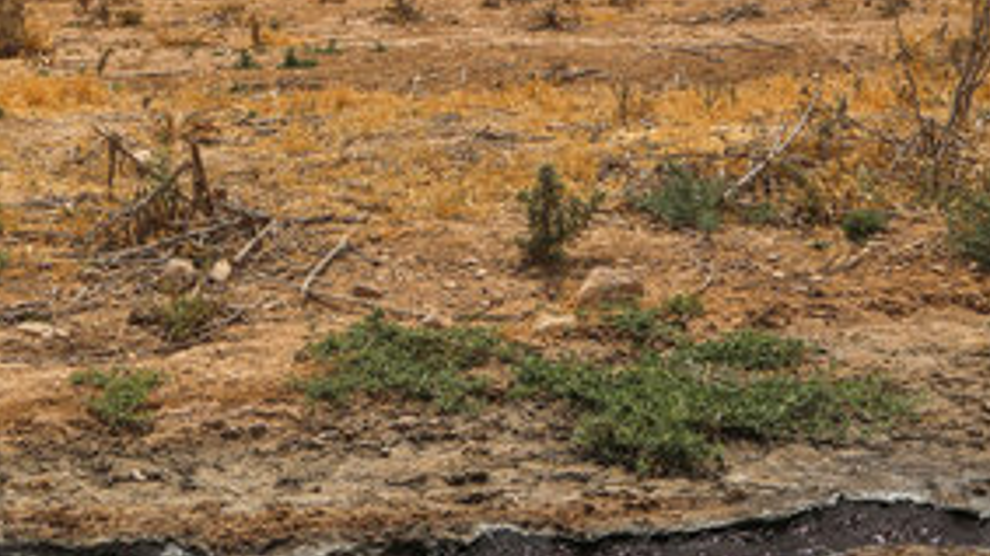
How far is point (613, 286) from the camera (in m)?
6.42
